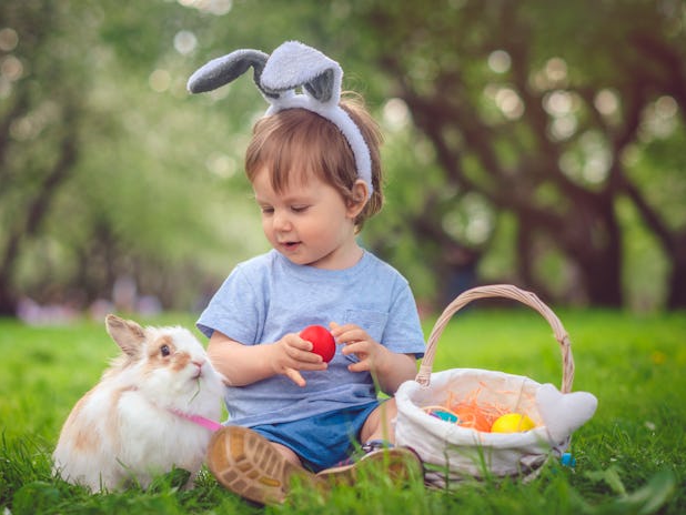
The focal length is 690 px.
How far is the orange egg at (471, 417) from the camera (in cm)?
259.8
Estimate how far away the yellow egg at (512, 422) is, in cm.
248.4
